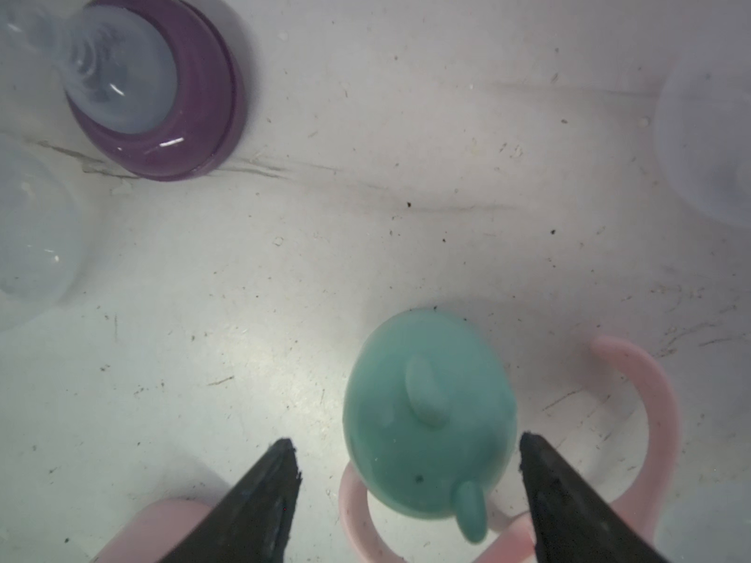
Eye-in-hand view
* **fingertip-to-mint eared dome cap lateral offset:** 0.6cm to the right
* **viewer distance to the mint eared dome cap:** 9.2cm
* **Up/down to aim the fingers at the mint eared dome cap (camera frame):** up
